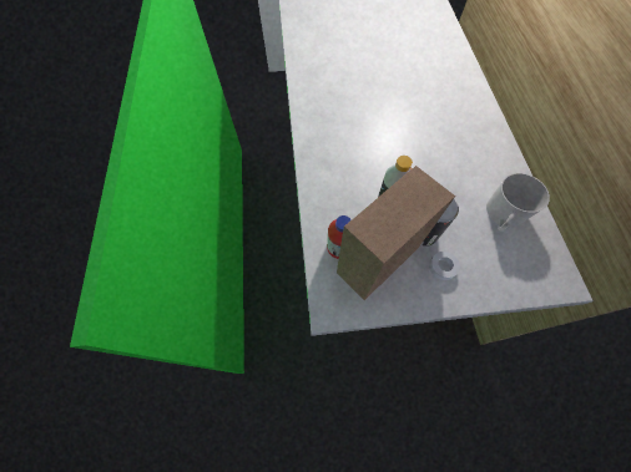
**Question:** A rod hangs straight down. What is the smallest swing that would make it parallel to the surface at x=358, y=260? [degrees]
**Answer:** 0

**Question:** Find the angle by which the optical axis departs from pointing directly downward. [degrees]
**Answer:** 25

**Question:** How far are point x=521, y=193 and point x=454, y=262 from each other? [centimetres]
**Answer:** 24.5

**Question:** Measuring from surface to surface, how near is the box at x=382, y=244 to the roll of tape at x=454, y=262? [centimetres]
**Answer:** 3.5

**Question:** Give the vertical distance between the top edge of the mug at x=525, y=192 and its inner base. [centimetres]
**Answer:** 7.2

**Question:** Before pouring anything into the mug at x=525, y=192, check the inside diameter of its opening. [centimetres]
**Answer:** 9.3

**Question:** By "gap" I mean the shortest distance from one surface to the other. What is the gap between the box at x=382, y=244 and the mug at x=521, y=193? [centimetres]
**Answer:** 17.3

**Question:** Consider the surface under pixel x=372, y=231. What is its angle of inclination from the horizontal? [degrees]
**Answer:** 0

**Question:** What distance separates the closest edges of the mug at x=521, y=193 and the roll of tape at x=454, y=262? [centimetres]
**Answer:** 11.4

